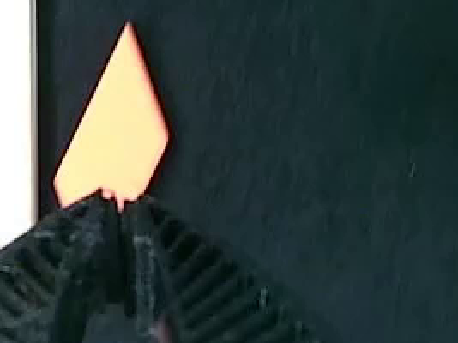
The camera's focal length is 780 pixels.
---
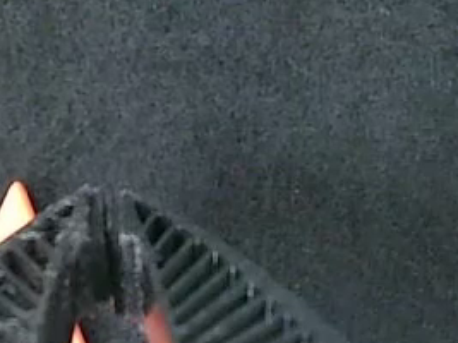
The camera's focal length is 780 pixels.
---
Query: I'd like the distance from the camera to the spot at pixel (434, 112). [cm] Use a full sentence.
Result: From the viewpoint of this photo, the spot at pixel (434, 112) is 16.5 cm away.
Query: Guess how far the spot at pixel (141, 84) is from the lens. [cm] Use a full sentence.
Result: Along the camera's viewing axis, the spot at pixel (141, 84) is 15.9 cm out.
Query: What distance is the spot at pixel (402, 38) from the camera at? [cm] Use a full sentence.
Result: The picture puts the spot at pixel (402, 38) at a depth of 16.7 cm.
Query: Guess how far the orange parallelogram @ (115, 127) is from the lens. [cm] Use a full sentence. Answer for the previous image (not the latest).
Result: Relative to the camera, the orange parallelogram @ (115, 127) sits at a depth of 21.9 cm.
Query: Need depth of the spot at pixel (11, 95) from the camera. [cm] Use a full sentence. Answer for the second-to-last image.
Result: Judging by eye, the spot at pixel (11, 95) is 22.2 cm from the camera.
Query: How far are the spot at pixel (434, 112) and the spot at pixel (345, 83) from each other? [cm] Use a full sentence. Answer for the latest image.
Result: A straight line from the spot at pixel (434, 112) to the spot at pixel (345, 83) would be 1.9 cm long.
